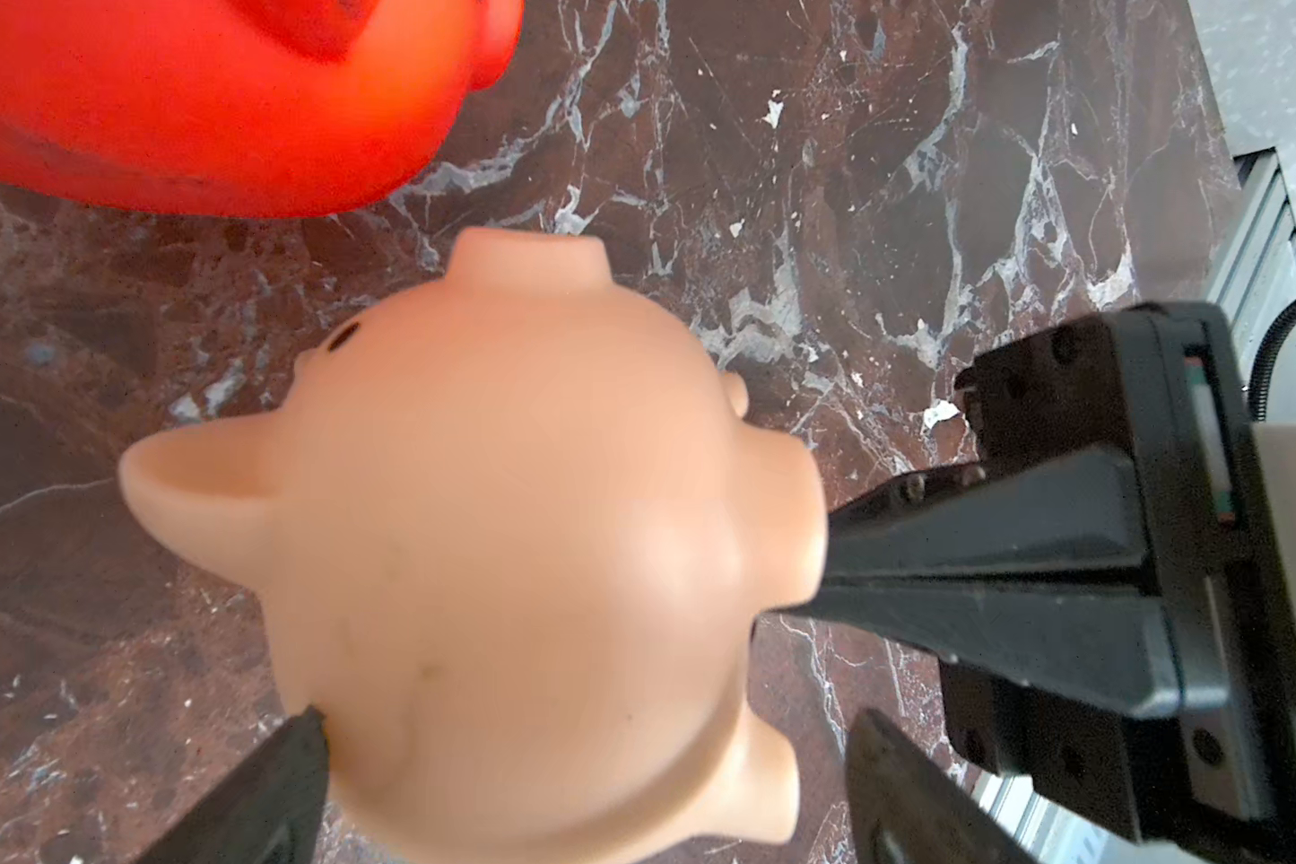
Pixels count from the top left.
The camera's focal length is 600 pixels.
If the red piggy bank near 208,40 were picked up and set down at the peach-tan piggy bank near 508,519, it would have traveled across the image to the right.
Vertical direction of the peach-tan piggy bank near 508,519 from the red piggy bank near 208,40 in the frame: down
